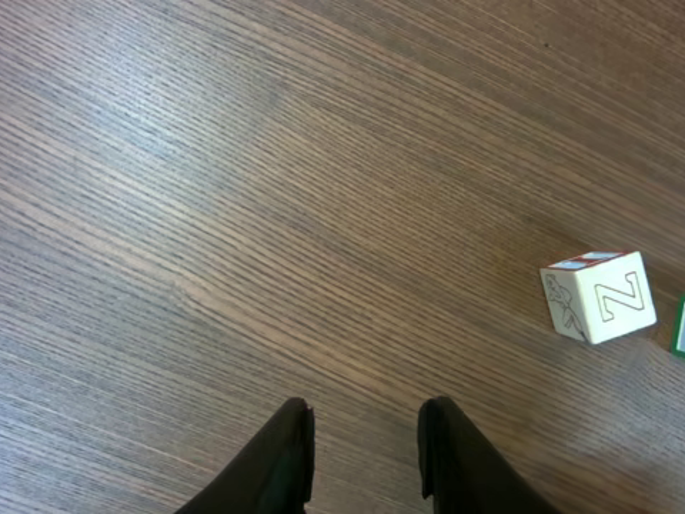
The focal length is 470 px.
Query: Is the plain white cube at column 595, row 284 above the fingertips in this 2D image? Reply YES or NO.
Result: YES.
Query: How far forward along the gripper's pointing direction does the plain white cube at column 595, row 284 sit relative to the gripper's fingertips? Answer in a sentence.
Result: Measured along the approach axis, the fingertips are short of the plain white cube at column 595, row 284 by 0.087 m.
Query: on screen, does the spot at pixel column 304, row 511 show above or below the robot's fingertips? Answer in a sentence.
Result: The spot at pixel column 304, row 511 appears below the robot's fingertips in the 2D image.
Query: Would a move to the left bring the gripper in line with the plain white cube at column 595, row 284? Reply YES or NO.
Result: NO
